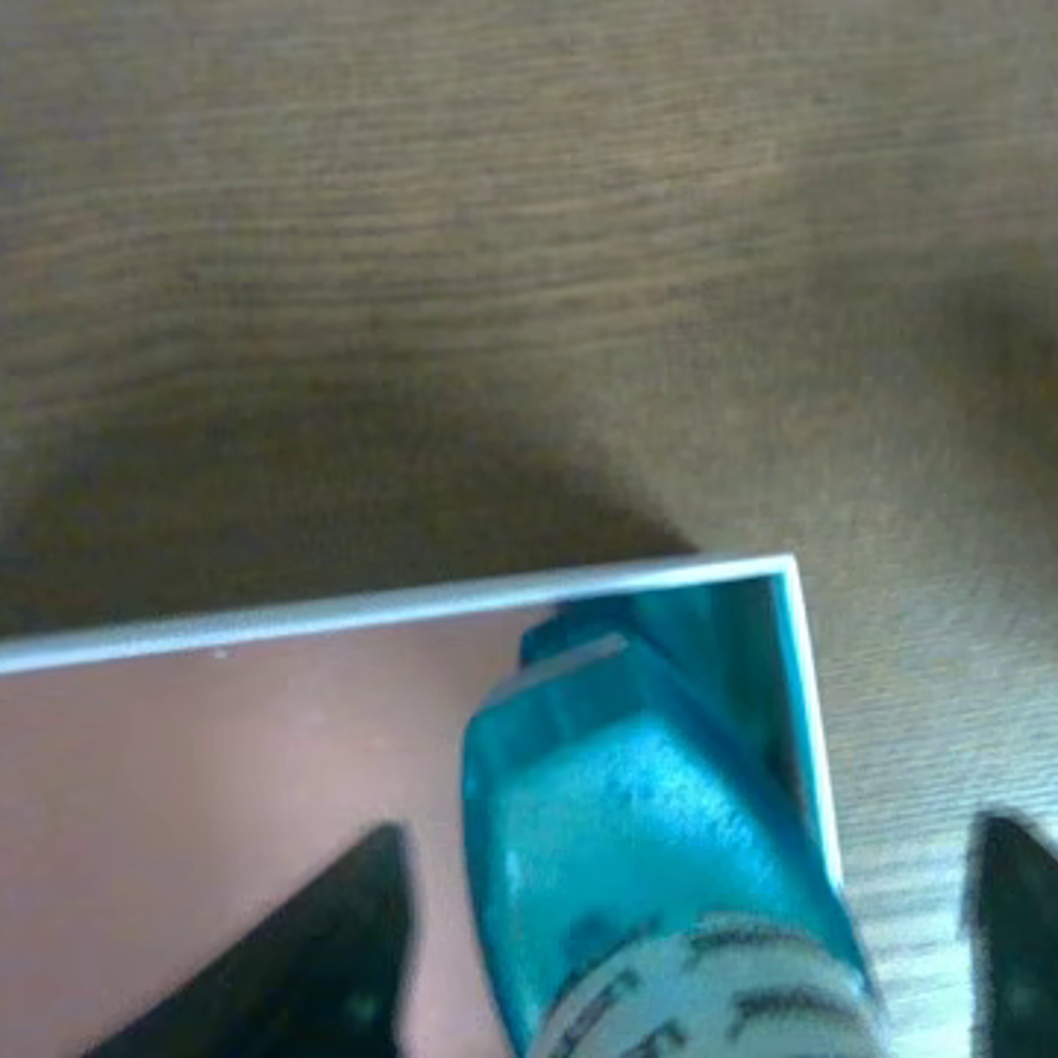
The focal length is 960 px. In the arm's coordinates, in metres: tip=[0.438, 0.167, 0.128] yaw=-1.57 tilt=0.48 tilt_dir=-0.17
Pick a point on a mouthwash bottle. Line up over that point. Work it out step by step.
Mouthwash bottle: pixel (659, 915)
Going straight down, the gripper lands at: (653, 876)
Offset right in the picture ≈ 0.000 m
Offset up in the picture ≈ -0.003 m
Picture right, in the arm's axes = (cos(yaw), sin(yaw)) = (cos(-1.57), sin(-1.57)) = (0.001, -1.000)
Picture up, in the arm's axes = (-sin(yaw), cos(yaw)) = (1.000, 0.001)
Move = offset right * picture right + offset up * picture up = 0.000 * (0.001, -1.000) + (-0.003) * (1.000, 0.001) = (-0.003, 0.000) m
Goal = tip + move = (0.438, 0.167) + (-0.003, 0.000) = (0.435, 0.167) m
Length of the move = sqrt((-0.003)^2 + 0.000^2) = 0.003 m
Lined up before the move (within 0.02 m)? 0.003 < 0.02, so yes
